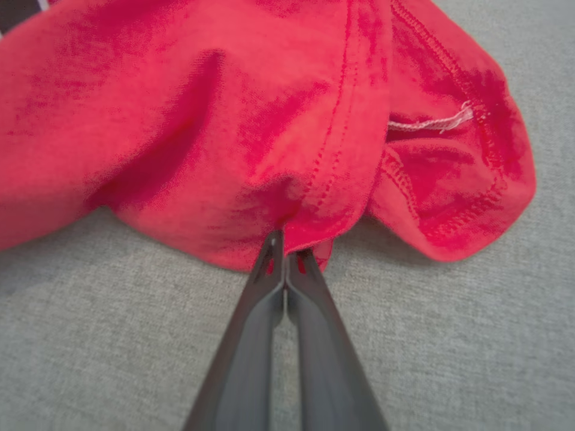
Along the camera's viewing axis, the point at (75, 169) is 8.8 cm out.
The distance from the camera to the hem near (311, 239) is 9.1 cm.
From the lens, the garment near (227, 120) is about 8.5 cm away.
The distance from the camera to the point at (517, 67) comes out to 17.7 cm.
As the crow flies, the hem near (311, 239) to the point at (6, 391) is 12.5 cm.
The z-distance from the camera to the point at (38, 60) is 8.2 cm.
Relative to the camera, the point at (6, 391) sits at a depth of 9.9 cm.
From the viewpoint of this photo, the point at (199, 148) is 9.1 cm away.
